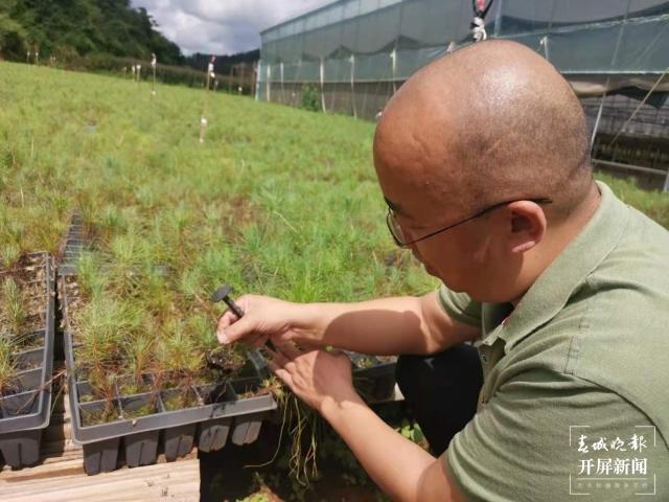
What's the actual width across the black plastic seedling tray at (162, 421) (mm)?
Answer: 248 mm
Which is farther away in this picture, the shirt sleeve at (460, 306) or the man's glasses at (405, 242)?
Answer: the shirt sleeve
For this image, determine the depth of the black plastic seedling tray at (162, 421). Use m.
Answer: 0.946 m
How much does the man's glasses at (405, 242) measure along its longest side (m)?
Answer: 0.164 m
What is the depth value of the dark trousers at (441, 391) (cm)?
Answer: 100.8 cm
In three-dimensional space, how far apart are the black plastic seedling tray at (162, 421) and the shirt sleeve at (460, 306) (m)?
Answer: 0.381 m
